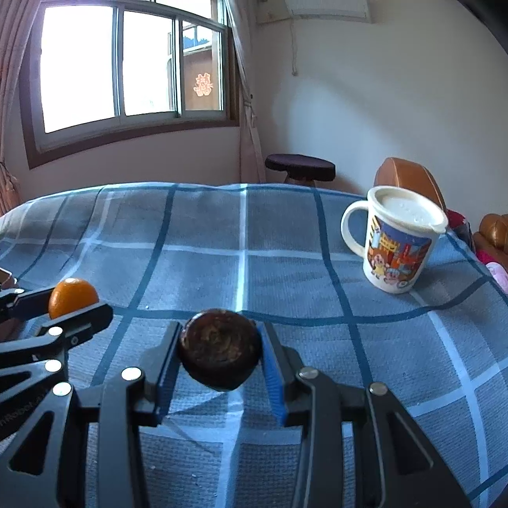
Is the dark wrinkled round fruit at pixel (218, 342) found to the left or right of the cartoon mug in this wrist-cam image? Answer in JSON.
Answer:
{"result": "left"}
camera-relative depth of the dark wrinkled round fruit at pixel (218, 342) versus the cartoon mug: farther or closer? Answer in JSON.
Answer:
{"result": "closer"}
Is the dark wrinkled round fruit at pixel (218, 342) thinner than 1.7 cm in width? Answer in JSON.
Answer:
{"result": false}
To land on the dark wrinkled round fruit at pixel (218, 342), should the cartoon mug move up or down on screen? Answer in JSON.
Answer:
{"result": "down"}
